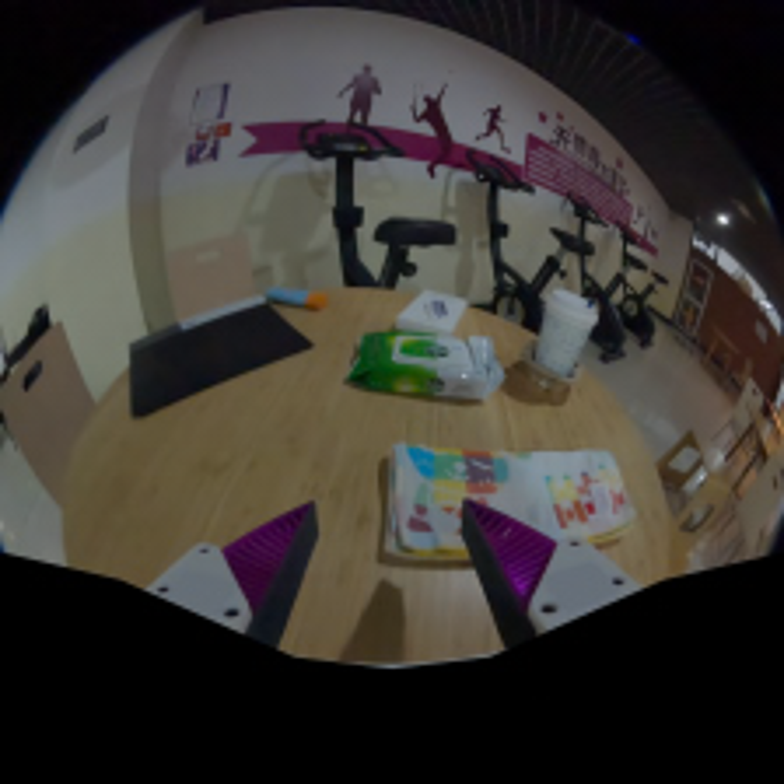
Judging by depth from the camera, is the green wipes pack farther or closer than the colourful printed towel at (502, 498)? farther
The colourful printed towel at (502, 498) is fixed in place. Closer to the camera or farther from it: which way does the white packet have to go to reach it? closer
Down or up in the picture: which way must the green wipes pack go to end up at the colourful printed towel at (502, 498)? down
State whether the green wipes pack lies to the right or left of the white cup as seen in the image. left
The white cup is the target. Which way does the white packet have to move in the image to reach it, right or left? right
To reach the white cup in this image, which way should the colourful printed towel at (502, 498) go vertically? up
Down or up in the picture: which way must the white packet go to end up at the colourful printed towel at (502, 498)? down
